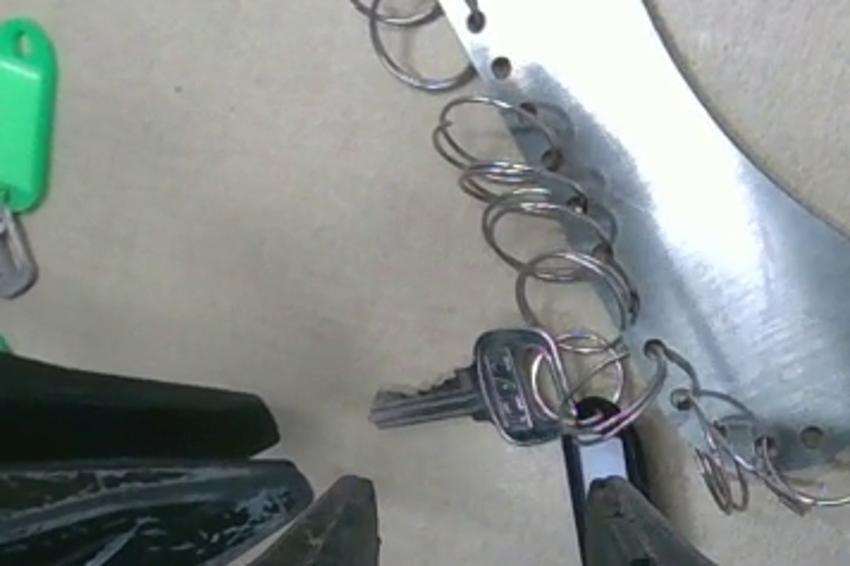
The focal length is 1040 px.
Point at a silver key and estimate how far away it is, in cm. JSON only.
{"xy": [483, 392], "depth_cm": 21.4}
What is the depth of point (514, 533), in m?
0.223
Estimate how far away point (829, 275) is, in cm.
17.7
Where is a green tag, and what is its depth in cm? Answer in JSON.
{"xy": [20, 89], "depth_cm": 25.8}
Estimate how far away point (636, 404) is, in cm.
20.0
